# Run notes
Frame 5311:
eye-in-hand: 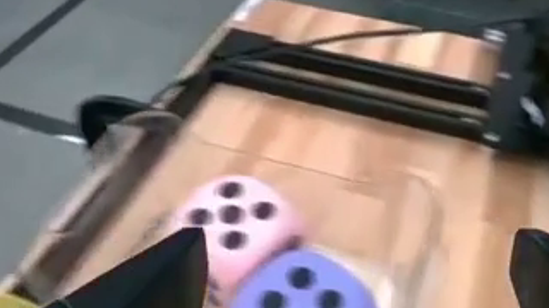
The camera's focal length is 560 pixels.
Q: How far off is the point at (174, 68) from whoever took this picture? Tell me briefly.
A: That's 200.8 centimeters.
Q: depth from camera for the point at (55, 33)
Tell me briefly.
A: It's 221.0 centimeters away.
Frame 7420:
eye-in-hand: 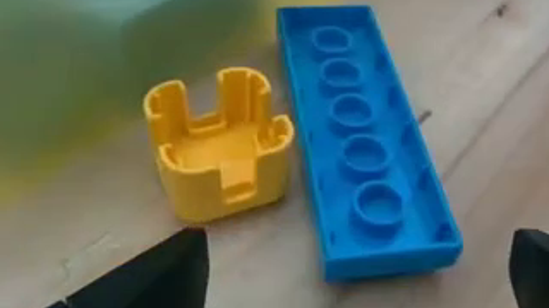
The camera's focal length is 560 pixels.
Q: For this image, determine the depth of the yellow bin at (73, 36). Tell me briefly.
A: Close to 13.0 centimeters.
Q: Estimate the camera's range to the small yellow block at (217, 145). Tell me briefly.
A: 15.0 centimeters, roughly.
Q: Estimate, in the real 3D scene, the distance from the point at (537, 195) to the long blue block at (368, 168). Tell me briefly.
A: It comes to 5.2 centimeters.
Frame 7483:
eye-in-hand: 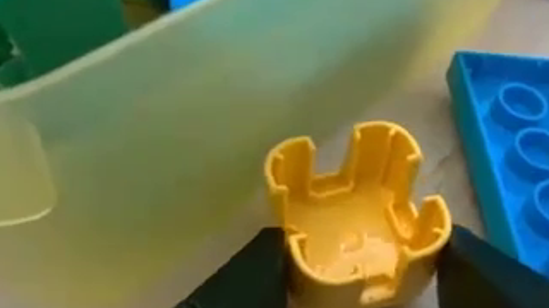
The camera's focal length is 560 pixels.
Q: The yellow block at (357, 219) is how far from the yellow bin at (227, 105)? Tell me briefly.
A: Around 3.9 centimeters.
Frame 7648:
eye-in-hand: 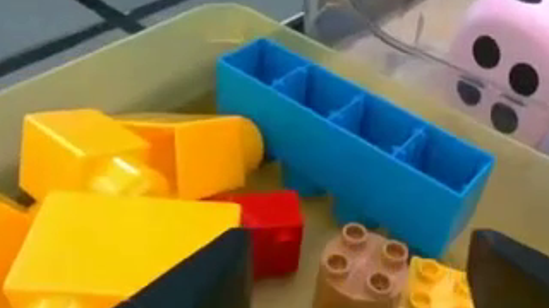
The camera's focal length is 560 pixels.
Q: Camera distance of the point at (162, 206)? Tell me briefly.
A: The point at (162, 206) sits about 18.6 centimeters away.
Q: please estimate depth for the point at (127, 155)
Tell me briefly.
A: The depth is 21.1 centimeters.
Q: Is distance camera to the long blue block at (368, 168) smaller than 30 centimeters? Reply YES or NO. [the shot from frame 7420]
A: YES
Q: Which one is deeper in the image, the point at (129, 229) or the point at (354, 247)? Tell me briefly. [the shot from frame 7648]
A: The point at (354, 247).
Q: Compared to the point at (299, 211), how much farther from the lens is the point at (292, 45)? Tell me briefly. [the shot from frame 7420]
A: Looks like 3.0 centimeters.
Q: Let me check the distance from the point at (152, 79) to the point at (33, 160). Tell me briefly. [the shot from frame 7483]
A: That's roughly 1.6 centimeters.
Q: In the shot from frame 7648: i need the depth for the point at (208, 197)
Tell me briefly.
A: It's 22.5 centimeters away.
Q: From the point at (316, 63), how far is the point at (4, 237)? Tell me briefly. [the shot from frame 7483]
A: Close to 5.8 centimeters.
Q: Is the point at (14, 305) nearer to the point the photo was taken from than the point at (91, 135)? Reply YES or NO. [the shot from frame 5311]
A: YES
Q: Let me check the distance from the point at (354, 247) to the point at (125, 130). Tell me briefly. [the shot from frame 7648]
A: About 10.0 centimeters.
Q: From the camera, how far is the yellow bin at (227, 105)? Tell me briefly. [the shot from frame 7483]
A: 8.8 centimeters from the camera.
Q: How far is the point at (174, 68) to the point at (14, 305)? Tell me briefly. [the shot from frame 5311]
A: It comes to 168.4 centimeters.
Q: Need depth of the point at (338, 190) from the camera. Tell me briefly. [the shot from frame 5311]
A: Somewhere near 52.2 centimeters.
